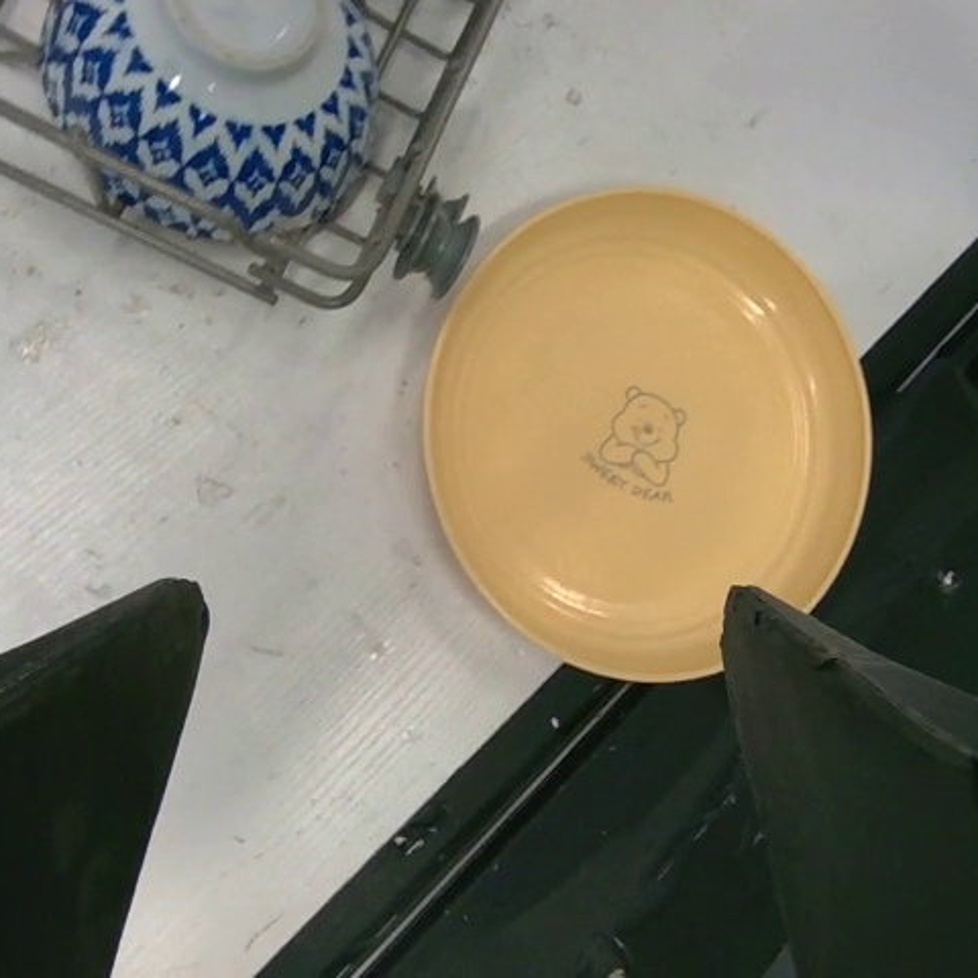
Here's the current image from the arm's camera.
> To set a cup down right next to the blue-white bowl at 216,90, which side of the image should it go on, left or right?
left
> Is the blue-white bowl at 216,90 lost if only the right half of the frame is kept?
yes
